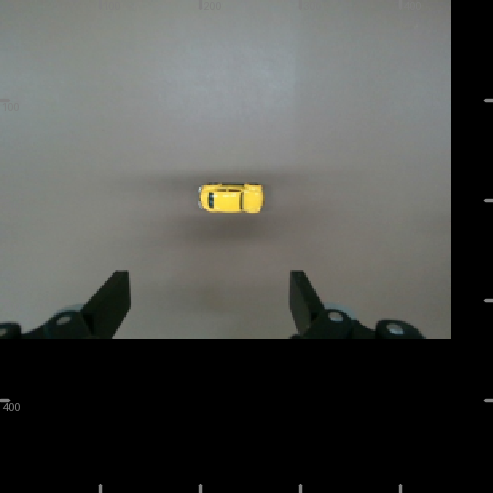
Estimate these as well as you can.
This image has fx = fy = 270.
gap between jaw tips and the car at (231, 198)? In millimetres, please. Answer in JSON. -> {"answer_mm": 276}
